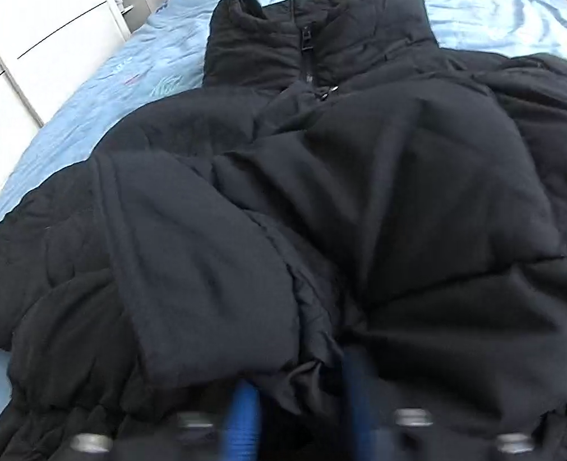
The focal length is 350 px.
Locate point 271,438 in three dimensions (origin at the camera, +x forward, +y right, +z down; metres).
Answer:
(0.105, -0.005, 0.072)

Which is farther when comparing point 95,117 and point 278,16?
point 95,117

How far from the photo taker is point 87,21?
3.707 ft

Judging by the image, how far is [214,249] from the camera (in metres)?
0.104

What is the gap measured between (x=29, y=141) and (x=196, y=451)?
52.01 inches

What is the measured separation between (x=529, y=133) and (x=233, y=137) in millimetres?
218

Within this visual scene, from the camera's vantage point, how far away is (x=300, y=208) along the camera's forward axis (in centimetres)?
12.9

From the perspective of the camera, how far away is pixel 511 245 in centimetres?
9.5

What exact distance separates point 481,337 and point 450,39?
462 mm

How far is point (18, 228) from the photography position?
32.9 centimetres

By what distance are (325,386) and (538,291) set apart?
7.7 cm

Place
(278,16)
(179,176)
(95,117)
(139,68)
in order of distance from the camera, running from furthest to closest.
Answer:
(139,68), (95,117), (278,16), (179,176)

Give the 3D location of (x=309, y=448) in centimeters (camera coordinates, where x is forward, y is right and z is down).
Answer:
(10.0, 0.8, 7.4)

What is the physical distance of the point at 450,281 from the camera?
105mm

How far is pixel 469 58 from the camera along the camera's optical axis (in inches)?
8.90

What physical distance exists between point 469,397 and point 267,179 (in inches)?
4.25

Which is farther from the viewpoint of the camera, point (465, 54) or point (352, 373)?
point (465, 54)

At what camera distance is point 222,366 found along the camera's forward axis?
8.9 cm

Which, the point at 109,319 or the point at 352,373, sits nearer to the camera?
the point at 352,373

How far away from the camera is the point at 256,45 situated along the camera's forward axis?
0.342m

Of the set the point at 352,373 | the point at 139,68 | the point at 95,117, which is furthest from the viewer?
the point at 139,68

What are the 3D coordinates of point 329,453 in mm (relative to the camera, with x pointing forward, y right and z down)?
(96, 14, 73)

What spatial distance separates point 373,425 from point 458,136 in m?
0.103
